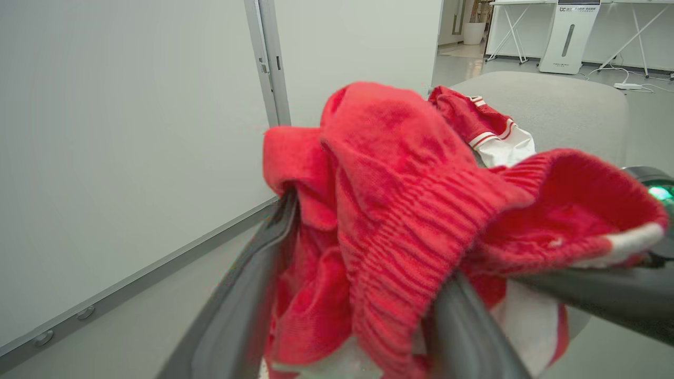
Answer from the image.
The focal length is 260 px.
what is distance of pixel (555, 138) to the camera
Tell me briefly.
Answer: Roughly 48.2 cm from the viewpoint.
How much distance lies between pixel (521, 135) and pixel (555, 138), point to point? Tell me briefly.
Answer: Straight line: 13.7 cm.
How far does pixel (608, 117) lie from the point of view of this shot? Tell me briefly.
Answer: Roughly 59.6 cm from the viewpoint.
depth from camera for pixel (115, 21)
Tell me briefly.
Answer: 44.4 cm or so.
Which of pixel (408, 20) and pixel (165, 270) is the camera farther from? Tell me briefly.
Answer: Pixel (408, 20), by depth.
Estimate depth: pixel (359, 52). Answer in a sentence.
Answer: That's 90.6 cm.
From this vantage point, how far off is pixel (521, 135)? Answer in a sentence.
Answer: Its depth is about 41.4 cm.
